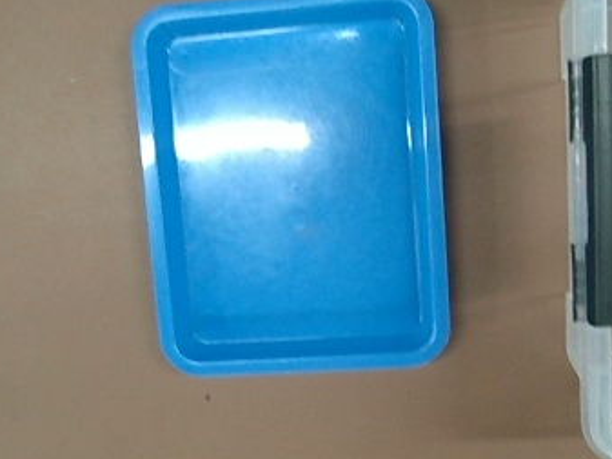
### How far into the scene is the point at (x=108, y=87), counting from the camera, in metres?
around 0.666 m

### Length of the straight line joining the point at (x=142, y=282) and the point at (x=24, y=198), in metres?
around 0.138 m

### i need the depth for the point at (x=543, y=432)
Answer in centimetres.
around 64.3 cm

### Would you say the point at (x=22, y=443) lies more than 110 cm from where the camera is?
no

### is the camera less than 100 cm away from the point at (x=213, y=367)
yes

